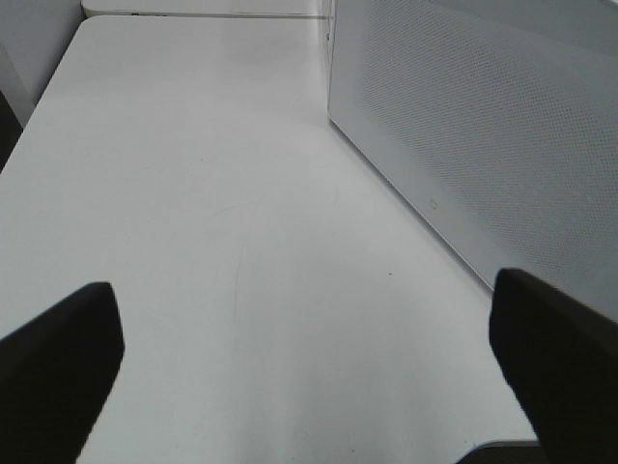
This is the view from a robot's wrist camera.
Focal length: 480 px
What's farther from the viewpoint: the bench at pixel (192, 192) or point (52, 363)?
the bench at pixel (192, 192)
What distance is there between the bench at pixel (192, 192) and point (334, 27)?
around 8.4 in
How far does the camera sit from point (334, 27)?
around 18.5 in
Not the pixel distance, the real one: how far is point (504, 184) from point (194, 291)?
around 10.1 in
Which is more close to camera, point (194, 291) or point (320, 83)?
point (194, 291)
Am I right that point (318, 83) is closer to the camera than point (504, 184), or not?
no
